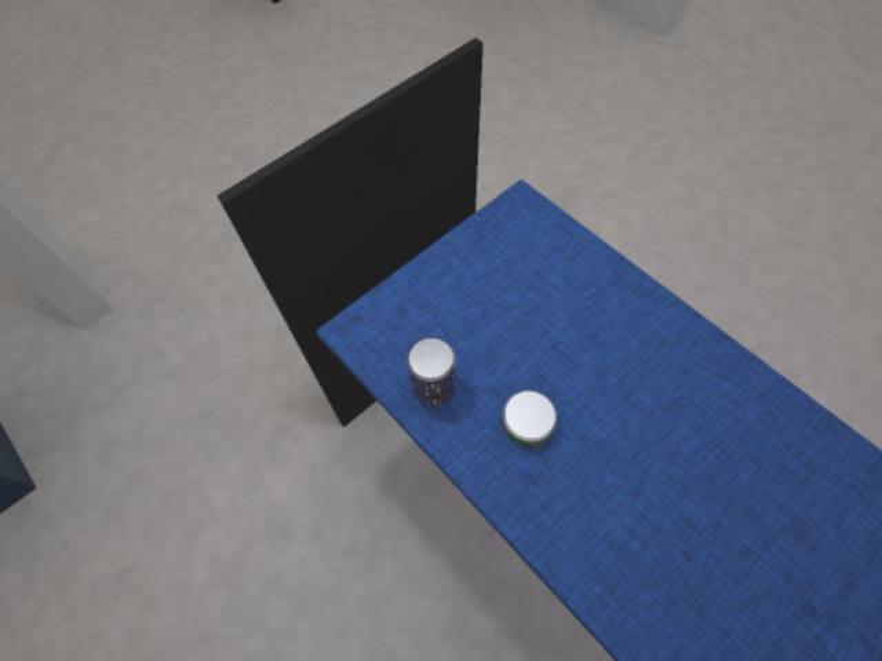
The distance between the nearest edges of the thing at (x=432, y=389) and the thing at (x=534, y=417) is 8.6 cm.
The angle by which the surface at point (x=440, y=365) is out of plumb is 89°.
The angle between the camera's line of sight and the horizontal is 62°.
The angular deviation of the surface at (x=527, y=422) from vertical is 90°.
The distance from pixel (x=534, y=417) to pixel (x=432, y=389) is 16.7 cm.
